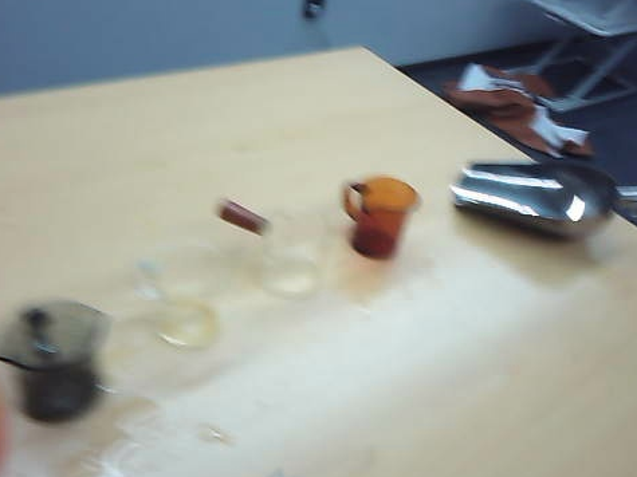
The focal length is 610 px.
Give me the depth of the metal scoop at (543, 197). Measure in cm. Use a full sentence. The distance from the camera to the metal scoop at (543, 197) comes out to 66.3 centimetres.
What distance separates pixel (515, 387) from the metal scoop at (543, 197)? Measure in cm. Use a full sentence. As the crow flies, pixel (515, 387) to the metal scoop at (543, 197) is 25.8 centimetres.
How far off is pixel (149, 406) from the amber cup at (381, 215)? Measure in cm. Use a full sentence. The estimated distance from pixel (149, 406) to the amber cup at (381, 215) is 25.9 centimetres.
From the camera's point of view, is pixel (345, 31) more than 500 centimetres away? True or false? false
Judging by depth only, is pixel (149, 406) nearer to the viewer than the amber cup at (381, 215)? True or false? true
